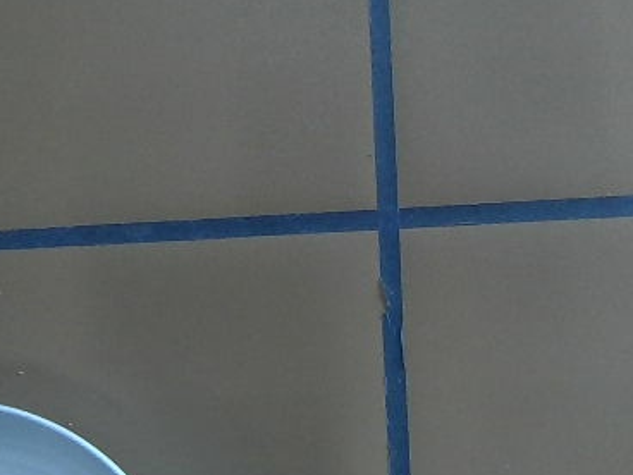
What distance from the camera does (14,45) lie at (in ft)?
1.350

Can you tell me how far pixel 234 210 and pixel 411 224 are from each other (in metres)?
0.087

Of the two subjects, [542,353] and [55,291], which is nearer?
[542,353]

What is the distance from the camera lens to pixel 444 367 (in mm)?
376

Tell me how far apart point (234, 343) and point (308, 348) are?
0.119ft

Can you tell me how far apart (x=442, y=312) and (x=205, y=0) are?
19.4 centimetres

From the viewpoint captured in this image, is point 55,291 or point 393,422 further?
point 55,291

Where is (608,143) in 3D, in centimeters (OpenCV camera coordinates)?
(13.9, -4.5, 37.3)

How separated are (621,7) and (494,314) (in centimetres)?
16.0

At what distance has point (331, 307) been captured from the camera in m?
0.384

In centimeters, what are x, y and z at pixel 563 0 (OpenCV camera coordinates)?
(12.0, -11.5, 38.0)

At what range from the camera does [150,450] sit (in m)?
0.390

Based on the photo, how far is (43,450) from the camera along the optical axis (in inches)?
15.05

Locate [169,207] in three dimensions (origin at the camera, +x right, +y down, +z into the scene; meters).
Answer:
(-0.072, -0.015, 0.397)

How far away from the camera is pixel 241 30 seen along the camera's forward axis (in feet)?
1.307

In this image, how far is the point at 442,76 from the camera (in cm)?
38.5

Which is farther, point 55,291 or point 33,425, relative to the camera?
point 55,291

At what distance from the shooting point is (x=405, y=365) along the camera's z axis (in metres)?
0.378

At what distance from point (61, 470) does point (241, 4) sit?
0.796 feet

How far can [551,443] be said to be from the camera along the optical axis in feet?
1.206

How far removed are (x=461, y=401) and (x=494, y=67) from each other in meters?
0.161
